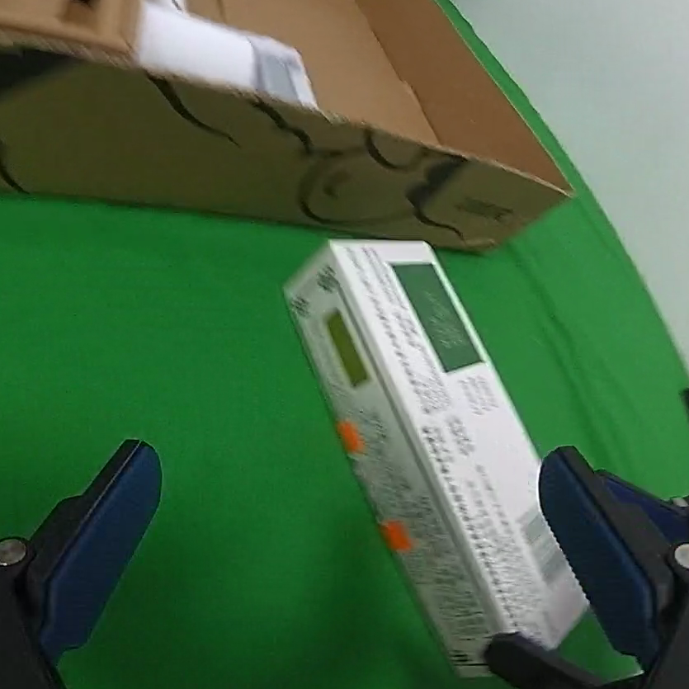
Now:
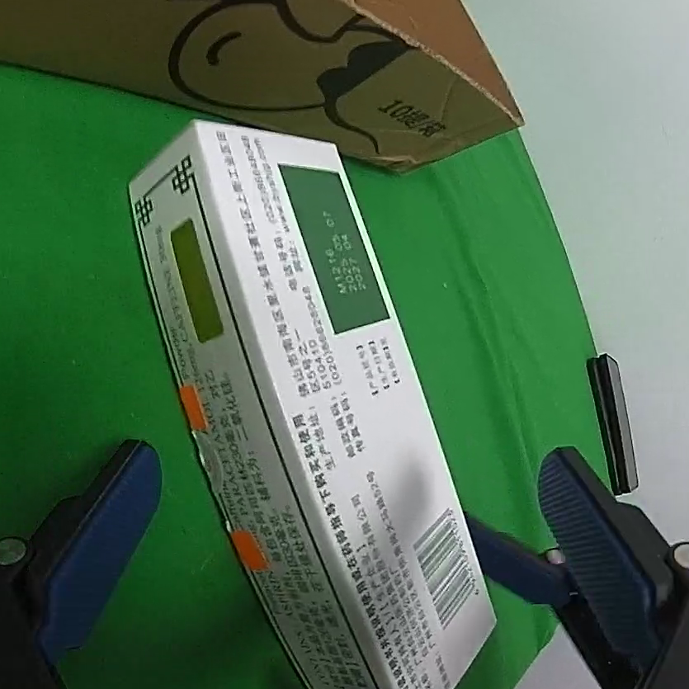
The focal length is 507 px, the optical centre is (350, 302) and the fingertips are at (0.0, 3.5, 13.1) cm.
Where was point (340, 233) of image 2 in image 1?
[439, 306]
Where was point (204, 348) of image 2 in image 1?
[357, 393]
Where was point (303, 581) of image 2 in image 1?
[433, 550]
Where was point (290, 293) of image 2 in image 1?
[411, 348]
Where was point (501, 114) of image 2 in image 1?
[554, 192]
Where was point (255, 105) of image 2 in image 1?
[363, 218]
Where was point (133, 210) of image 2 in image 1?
[288, 304]
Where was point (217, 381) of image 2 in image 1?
[368, 414]
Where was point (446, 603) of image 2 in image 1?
[546, 570]
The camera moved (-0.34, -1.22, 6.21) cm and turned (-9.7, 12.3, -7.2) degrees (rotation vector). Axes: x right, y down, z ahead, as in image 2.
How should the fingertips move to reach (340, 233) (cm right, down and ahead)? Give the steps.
Match in image 1: (439, 306)
Lens distortion: small
With the camera's turn undone = (439, 306) rotated by (9.7, -12.3, 7.2) degrees = (334, 224)
Shift in y = 224 - 233 = -9 px, too small to triangulate
Estimated depth ≈ 14.8 cm
Right of the camera = (x - centre x) * depth / focal length = (340 - 350) * 14.8 / 507 = -0.3 cm
Down from the camera = (y - centre y) * depth / focal length = (233 - 302) * 14.8 / 507 = -2.0 cm
From the fingertips = (right, down, depth) - fingertips = (-0.3, -2.0, 14.8) - (0.0, 3.5, 13.1) = (-0.3, -5.5, 1.7) cm
Is that point where the fingertips would close? no
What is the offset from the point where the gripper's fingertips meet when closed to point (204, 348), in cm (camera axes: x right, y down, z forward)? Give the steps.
Match in image 1: (357, 393)
Lens distortion: small
With the camera's turn undone = (357, 393) rotated by (9.7, -12.3, 7.2) degrees = (241, 300)
Shift in y = 300 - 348 = -48 px
Pixels from centre = 300 - 302 = -2 px
Depth = (focal length * move down - pixels from centre * move ahead) / shift = (507 * (-1.22) - (-2) * 6.21) / (-48) = (-618.54 - (-12.42)) / (-48) = -606.12 / (-48) = 12.6 cm
Right of the camera ≈ -3.8 cm
Down from the camera ≈ 1.2 cm
From the fingertips = (right, down, depth) - fingertips = (-3.8, 1.2, 12.6) - (0.0, 3.5, 13.1) = (-3.8, -2.3, -0.5) cm
Is that point where the fingertips would close? no
